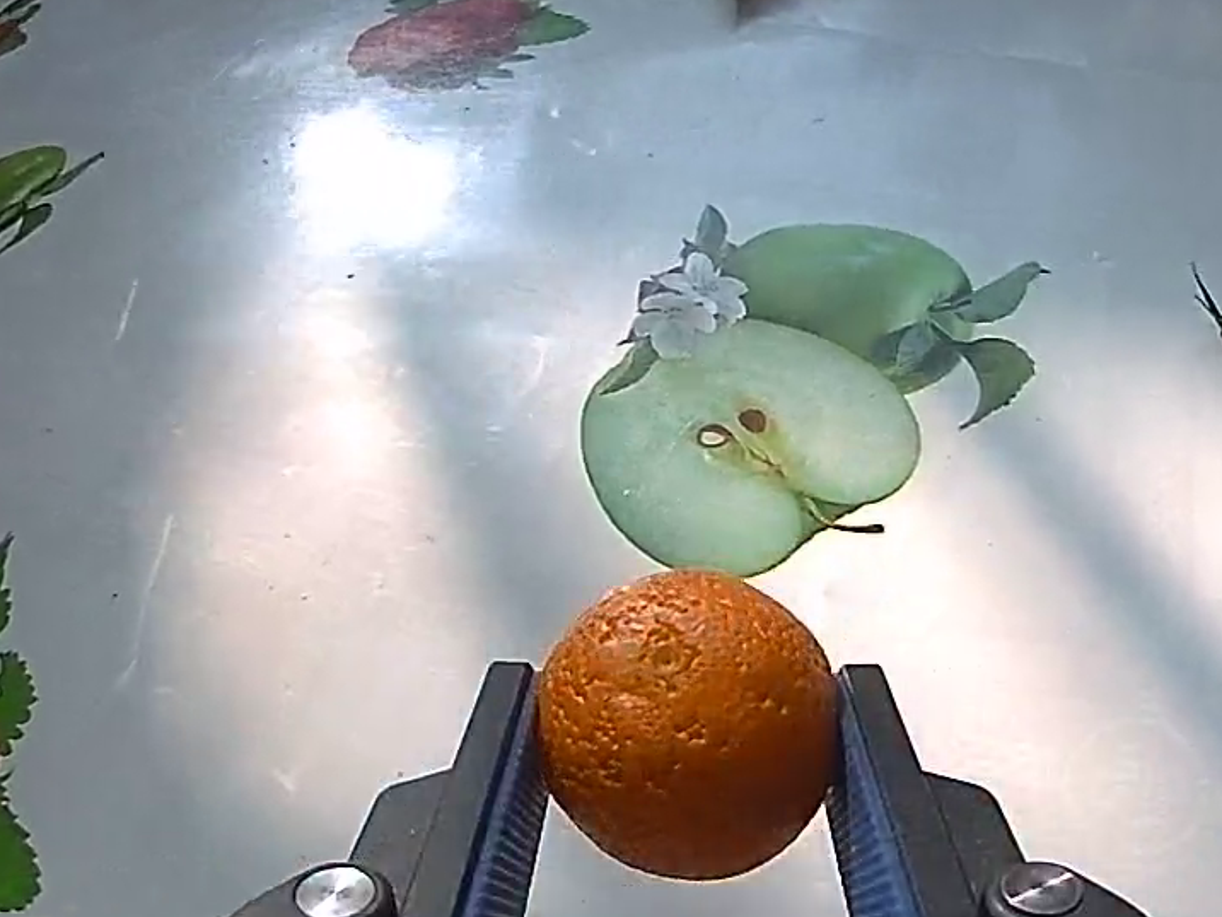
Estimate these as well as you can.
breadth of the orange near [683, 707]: 3.1 centimeters.
